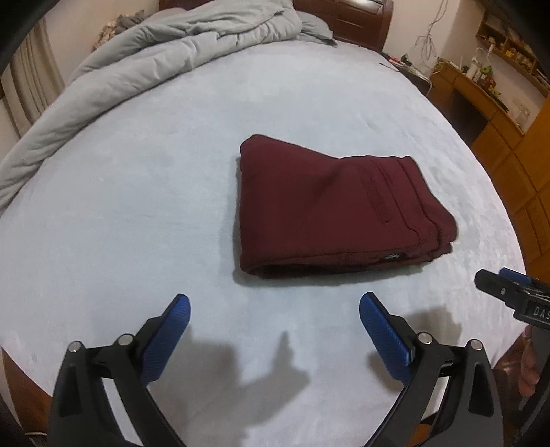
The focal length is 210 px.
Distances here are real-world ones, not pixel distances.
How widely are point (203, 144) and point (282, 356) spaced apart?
1.165ft

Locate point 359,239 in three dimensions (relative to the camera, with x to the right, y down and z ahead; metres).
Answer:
(0.086, 0.006, 0.202)

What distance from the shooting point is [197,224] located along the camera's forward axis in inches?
10.46

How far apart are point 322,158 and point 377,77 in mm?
789

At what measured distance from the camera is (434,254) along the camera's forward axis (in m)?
0.214

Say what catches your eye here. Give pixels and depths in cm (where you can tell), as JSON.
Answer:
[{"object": "maroon pants", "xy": [329, 206], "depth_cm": 24.1}, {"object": "grey duvet", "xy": [144, 58]}]

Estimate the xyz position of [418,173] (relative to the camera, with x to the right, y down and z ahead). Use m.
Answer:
(0.237, -0.099, 0.278)

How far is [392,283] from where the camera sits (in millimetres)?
250

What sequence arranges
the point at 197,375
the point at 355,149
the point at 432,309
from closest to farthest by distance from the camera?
the point at 197,375
the point at 432,309
the point at 355,149

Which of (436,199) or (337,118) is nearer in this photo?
(436,199)

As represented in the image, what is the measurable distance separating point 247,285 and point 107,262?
196 mm

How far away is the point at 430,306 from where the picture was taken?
23.5cm

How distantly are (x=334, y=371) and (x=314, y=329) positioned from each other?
0.188ft

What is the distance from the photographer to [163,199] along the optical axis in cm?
27.9

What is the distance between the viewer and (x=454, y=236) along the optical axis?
0.205m

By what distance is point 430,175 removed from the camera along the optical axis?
374mm

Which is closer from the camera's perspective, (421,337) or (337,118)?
(421,337)

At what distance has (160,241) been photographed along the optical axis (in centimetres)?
24.7
